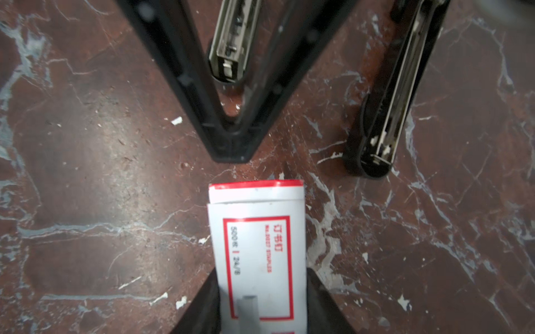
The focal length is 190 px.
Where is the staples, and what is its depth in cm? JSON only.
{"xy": [257, 254], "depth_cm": 7.7}
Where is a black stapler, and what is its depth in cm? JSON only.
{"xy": [228, 43], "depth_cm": 11.6}
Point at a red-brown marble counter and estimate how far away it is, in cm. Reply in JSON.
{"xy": [86, 144], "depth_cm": 12.5}
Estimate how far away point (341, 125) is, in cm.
15.4
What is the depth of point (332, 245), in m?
0.15
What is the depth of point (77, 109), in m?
0.12
